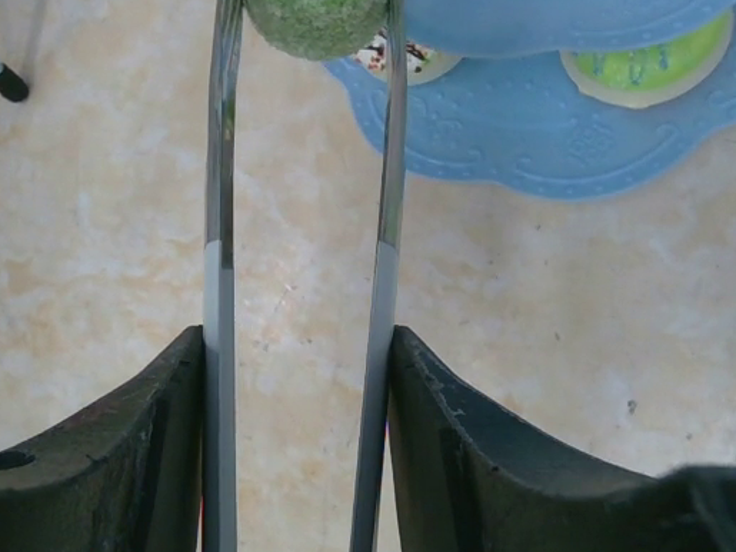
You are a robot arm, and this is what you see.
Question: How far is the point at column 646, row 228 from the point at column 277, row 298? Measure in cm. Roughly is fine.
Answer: 20

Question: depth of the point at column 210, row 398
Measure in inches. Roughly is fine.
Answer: 5

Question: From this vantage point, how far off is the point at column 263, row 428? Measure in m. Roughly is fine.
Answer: 0.36

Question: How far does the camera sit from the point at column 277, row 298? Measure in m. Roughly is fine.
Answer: 0.36

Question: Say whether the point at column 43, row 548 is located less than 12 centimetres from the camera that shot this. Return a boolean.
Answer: True

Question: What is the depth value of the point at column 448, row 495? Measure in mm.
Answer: 90

